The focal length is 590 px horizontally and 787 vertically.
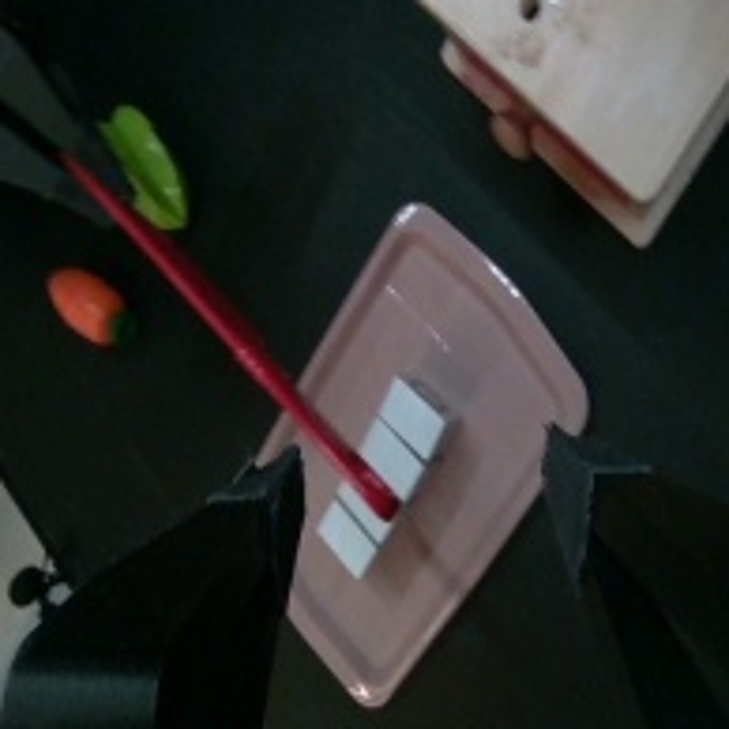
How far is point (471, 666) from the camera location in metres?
0.356

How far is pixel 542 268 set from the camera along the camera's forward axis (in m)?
0.342

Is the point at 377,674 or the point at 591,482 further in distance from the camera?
the point at 377,674

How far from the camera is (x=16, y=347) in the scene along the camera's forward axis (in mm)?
536

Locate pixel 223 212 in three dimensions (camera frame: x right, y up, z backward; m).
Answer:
(-0.103, 0.083, -0.440)

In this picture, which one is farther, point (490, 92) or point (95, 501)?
point (95, 501)

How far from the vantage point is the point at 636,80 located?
0.723 ft

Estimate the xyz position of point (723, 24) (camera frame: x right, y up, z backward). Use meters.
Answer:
(0.130, 0.093, -0.209)

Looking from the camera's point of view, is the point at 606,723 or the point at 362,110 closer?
the point at 606,723

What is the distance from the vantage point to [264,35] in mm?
426

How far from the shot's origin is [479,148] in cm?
35.9

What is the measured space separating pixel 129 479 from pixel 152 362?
74 millimetres

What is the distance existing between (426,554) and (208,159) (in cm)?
26.6

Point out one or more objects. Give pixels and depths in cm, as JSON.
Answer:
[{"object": "tray", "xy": [475, 370], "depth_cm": 35.7}]

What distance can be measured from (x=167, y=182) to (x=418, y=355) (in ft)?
0.688

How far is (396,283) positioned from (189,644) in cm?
31.0

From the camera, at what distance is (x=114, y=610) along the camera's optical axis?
0.081 metres

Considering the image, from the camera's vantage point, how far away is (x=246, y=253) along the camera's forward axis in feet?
1.414
